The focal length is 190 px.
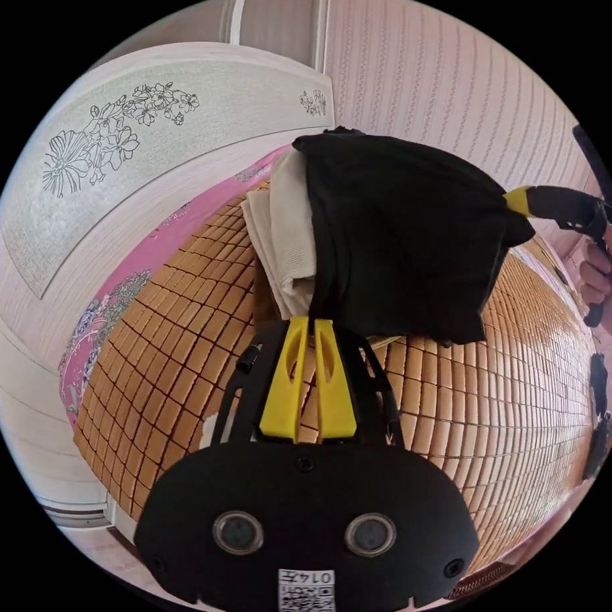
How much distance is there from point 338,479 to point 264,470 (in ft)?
0.071

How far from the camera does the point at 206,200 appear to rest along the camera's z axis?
1.451ft

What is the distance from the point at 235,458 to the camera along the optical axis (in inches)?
1.70

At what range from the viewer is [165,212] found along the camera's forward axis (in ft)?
1.300

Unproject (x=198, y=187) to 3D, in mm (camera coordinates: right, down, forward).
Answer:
(-336, -372, 459)

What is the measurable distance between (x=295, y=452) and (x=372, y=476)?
2.5cm

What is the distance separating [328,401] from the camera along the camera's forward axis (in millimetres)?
68

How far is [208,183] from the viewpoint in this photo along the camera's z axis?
482 millimetres

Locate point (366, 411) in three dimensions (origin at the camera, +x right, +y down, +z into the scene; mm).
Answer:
(24, 41, 63)

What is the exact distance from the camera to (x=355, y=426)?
2.29 inches

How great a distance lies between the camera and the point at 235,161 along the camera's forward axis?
54.4 cm

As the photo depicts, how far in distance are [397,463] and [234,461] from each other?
0.050 m

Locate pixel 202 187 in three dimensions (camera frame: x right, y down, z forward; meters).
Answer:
(-0.327, -0.377, 0.472)

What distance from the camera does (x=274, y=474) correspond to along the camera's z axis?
0.130 ft

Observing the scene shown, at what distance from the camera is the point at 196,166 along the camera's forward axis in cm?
42.6

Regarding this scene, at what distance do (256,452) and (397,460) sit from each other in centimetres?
4.5
